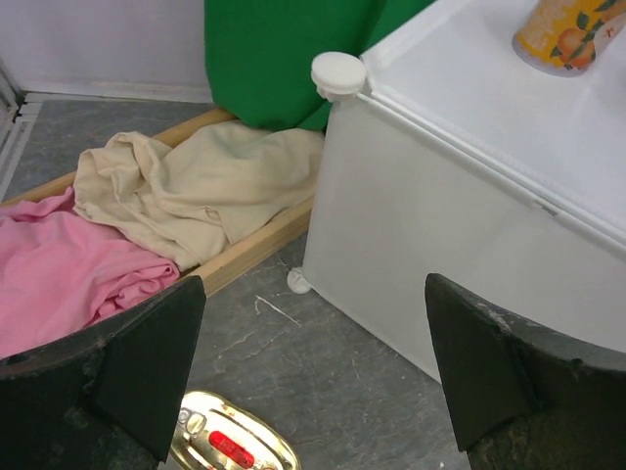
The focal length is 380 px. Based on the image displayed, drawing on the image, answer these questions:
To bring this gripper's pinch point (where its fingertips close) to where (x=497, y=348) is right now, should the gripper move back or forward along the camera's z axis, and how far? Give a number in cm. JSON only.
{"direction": "back", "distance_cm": 6.6}

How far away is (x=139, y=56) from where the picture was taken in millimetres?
614

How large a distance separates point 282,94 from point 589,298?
1.336 feet

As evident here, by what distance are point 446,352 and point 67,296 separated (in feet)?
1.378

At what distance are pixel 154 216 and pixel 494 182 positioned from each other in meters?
0.384

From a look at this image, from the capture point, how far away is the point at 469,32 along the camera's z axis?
31.0cm

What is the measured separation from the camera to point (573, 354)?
0.228 feet

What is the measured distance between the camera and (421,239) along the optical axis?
0.994ft

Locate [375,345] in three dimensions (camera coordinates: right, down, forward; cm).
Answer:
(7.0, 13.7, 47.4)

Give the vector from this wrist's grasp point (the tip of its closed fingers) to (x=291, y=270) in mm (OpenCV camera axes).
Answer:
(-33, 28, 352)

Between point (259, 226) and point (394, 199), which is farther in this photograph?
point (259, 226)

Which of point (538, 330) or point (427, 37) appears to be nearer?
point (538, 330)

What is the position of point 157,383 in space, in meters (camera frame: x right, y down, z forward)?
(-0.047, 0.043, 0.110)

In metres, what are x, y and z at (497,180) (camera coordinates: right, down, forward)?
(0.106, -0.032, 0.226)

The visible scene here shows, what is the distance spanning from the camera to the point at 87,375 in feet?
0.259

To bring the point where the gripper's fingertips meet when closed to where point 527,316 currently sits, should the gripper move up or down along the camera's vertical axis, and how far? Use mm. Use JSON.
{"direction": "down", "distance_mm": 43}

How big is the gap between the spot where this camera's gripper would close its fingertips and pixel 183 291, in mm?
48

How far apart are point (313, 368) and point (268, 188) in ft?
0.768

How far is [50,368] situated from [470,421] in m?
0.098

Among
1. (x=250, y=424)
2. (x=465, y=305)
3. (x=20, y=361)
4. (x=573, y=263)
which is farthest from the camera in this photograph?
(x=250, y=424)

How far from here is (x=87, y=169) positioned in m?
0.483

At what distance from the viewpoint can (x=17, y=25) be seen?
56.7 centimetres

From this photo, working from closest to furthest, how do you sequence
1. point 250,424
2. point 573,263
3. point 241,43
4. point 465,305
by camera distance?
point 465,305
point 573,263
point 250,424
point 241,43

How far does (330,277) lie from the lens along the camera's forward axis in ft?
1.460

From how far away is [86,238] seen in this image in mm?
441

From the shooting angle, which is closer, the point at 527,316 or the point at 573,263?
the point at 573,263

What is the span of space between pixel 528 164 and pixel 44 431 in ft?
0.822
